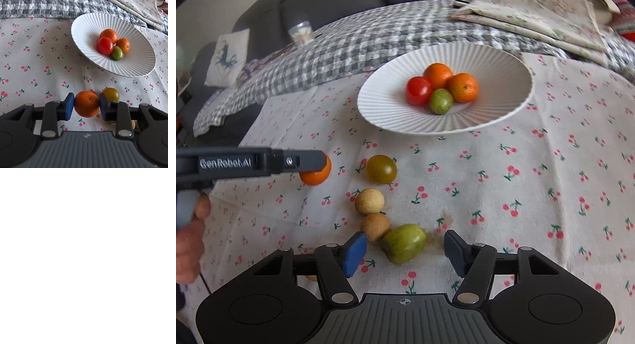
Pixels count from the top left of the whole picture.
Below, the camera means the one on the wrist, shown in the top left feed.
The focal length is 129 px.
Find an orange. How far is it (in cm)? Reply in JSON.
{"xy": [86, 104], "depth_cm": 13.2}
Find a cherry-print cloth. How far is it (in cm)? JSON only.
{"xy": [19, 56], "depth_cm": 22.8}
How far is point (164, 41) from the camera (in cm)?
42.4
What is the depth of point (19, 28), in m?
0.28
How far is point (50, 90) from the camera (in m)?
0.21
